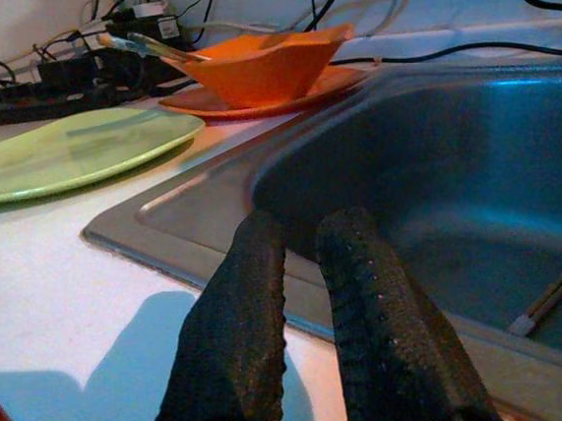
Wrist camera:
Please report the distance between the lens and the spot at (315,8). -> 56.5 cm.
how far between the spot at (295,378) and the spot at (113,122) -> 39.5 cm.
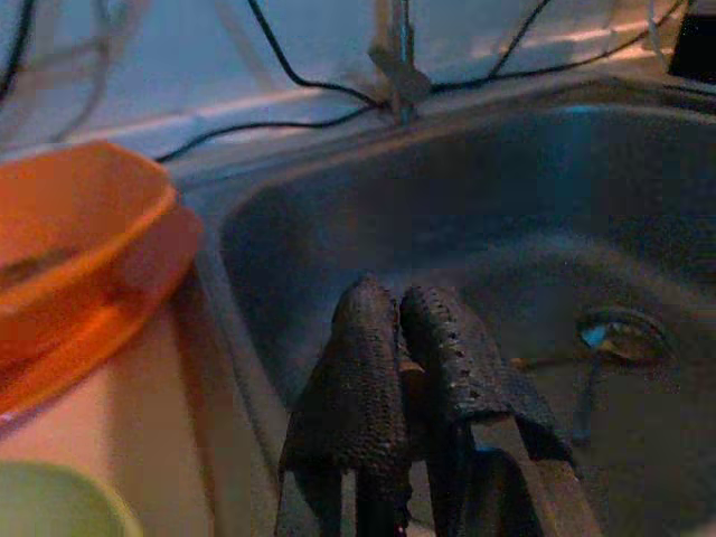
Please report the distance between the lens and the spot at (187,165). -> 42.8 cm.
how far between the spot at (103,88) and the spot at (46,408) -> 29.1 cm.
